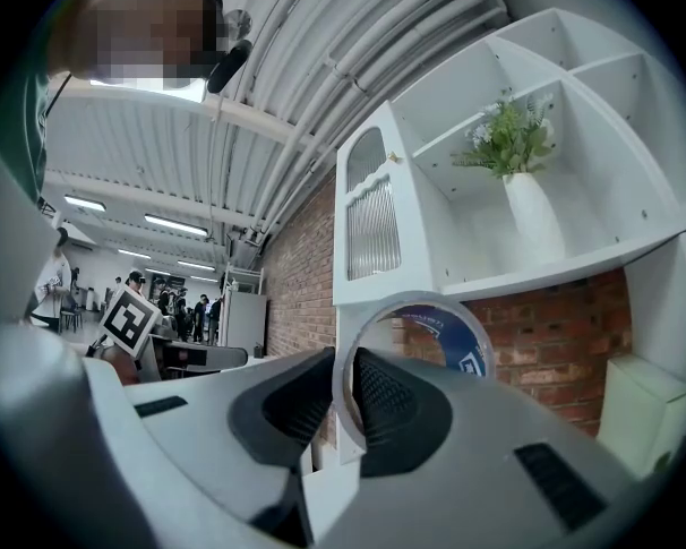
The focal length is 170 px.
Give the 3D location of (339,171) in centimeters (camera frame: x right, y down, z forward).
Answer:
(-1.5, -40.5, 60.6)

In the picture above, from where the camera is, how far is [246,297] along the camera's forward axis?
2.210 metres

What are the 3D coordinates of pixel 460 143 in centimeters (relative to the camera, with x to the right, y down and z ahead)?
(26.3, -28.9, 27.5)

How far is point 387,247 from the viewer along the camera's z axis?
0.364 meters

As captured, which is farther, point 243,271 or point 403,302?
point 243,271

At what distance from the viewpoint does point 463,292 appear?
0.246 metres

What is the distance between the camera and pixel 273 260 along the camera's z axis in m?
2.707

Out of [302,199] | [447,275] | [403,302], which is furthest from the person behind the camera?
[302,199]

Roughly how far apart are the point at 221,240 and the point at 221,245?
11.1 centimetres

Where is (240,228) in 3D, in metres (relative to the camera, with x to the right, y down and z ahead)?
(-2.149, -0.957, 3.183)

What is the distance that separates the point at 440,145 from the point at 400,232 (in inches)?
9.20

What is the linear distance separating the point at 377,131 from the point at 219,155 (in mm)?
2325

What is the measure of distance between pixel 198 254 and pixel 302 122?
4214 mm

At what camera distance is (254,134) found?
1.415 meters

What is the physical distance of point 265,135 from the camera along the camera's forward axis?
129.1 cm

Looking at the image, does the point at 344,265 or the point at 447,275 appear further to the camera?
the point at 344,265

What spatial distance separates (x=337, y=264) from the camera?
1.659 feet

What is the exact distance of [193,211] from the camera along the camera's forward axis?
2.313 m

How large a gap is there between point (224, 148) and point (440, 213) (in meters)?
2.495

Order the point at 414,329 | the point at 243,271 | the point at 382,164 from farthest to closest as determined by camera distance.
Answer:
the point at 243,271 → the point at 414,329 → the point at 382,164

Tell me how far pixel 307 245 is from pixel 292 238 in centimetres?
56.2

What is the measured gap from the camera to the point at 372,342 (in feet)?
1.793
